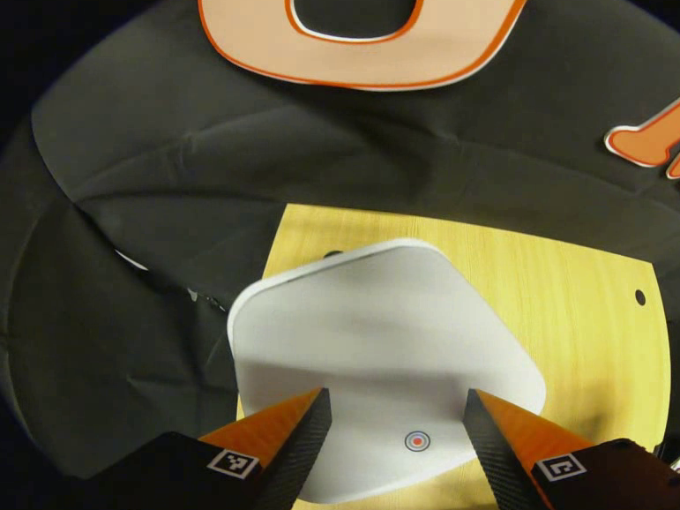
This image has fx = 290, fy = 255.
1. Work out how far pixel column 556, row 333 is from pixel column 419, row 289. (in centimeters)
Around 51.8cm, point to point.
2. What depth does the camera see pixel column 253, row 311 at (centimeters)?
Its depth is about 24.2cm.
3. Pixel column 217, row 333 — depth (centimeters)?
The camera is 84.4cm from pixel column 217, row 333.
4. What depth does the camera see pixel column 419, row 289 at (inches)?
9.3in or so.
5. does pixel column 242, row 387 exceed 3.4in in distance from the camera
yes
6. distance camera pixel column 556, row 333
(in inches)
It's 19.1in away.
